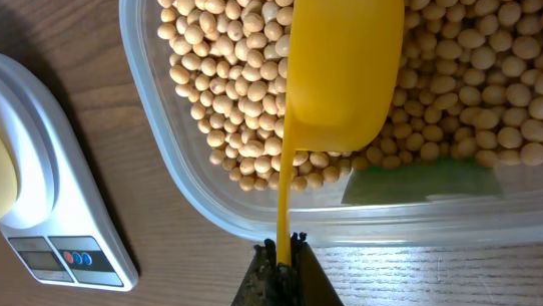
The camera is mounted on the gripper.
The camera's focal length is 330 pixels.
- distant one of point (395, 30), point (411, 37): Point (411, 37).
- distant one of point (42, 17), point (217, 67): Point (42, 17).
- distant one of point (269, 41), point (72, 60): Point (72, 60).
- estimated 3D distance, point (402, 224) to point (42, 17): 27.3 centimetres.
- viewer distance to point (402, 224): 9.9 centimetres.
